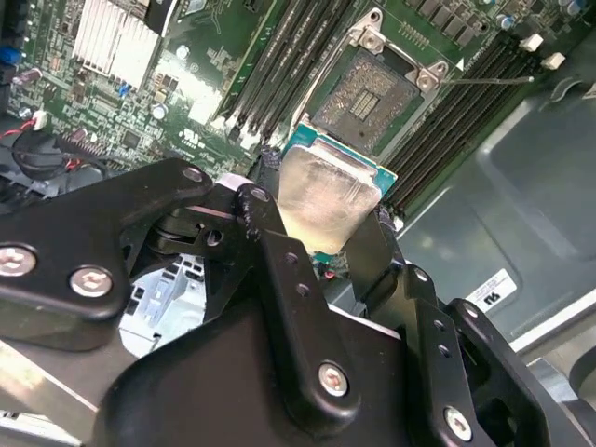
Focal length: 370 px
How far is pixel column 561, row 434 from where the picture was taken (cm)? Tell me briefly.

About 8.1cm.

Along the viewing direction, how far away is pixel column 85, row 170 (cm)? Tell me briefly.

Estimated at 29.3cm.

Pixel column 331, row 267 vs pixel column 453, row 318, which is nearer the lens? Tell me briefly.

Pixel column 453, row 318 is the nearer one.

